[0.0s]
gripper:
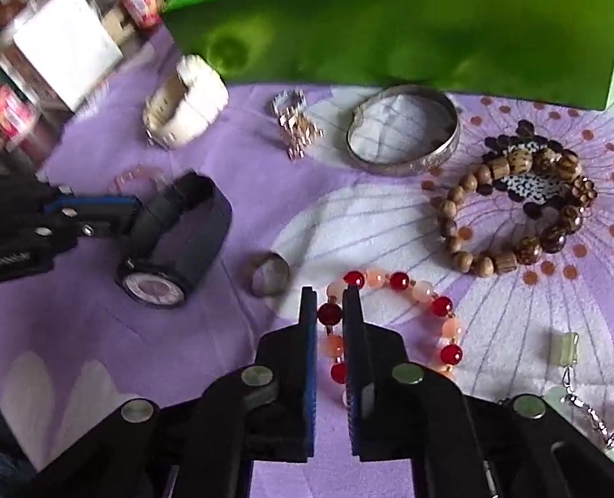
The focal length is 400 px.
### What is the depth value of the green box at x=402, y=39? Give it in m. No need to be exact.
Roughly 0.17 m

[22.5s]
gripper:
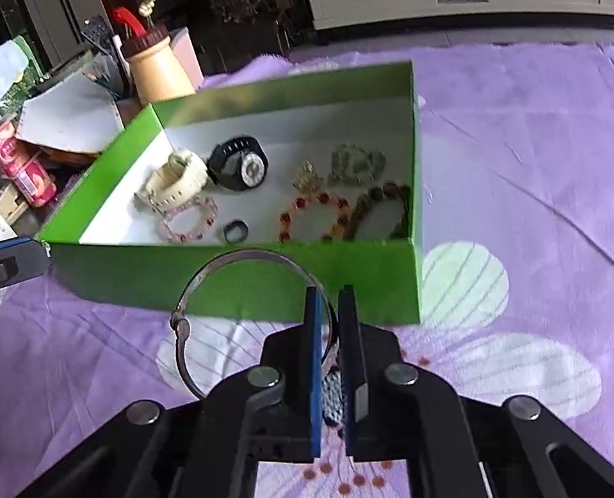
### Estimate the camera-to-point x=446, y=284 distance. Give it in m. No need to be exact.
Roughly 0.23 m

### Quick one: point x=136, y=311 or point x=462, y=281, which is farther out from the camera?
Point x=136, y=311

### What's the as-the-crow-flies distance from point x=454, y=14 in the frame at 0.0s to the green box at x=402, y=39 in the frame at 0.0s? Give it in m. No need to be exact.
Roughly 0.03 m

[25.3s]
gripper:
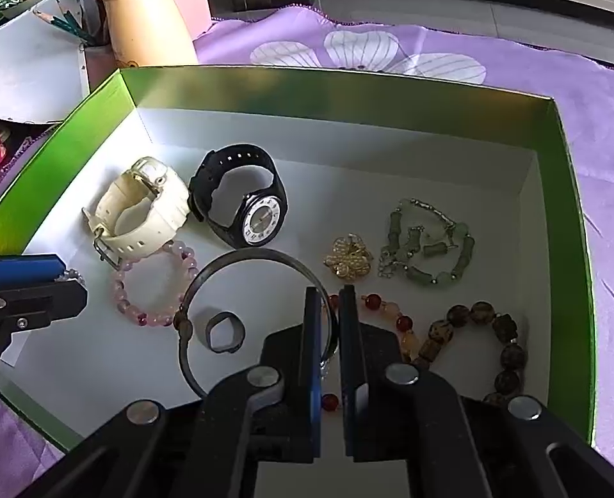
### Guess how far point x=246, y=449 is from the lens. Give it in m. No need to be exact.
Roughly 0.06 m

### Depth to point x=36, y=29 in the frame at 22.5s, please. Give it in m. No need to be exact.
Roughly 2.16 m

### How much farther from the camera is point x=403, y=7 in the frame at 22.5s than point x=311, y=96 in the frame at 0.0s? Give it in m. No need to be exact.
1.29 m

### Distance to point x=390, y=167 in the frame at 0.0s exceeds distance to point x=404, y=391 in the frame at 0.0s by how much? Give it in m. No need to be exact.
Roughly 0.10 m

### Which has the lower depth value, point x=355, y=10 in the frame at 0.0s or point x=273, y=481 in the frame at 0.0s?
Point x=273, y=481 in the frame at 0.0s

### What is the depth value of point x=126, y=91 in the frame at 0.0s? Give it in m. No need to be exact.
Roughly 0.33 m

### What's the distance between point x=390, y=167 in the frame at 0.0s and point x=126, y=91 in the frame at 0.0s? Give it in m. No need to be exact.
Roughly 0.29 m

